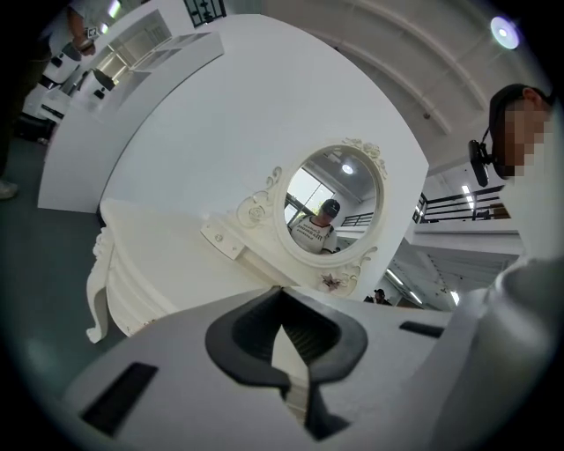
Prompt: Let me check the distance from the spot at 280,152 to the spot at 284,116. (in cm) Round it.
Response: 24

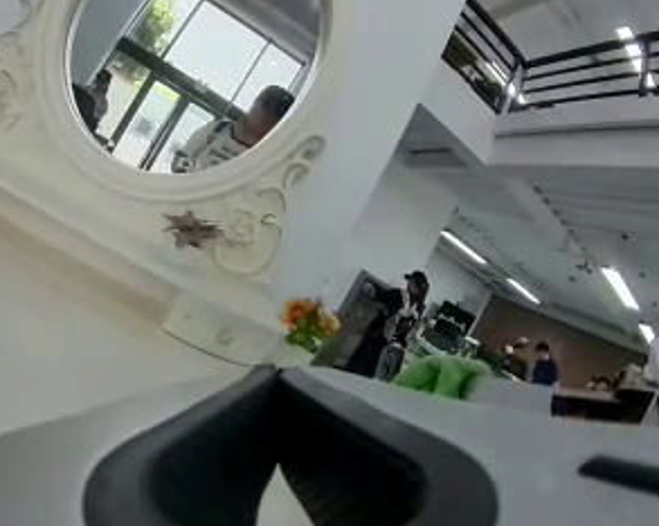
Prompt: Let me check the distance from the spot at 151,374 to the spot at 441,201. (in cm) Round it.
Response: 452

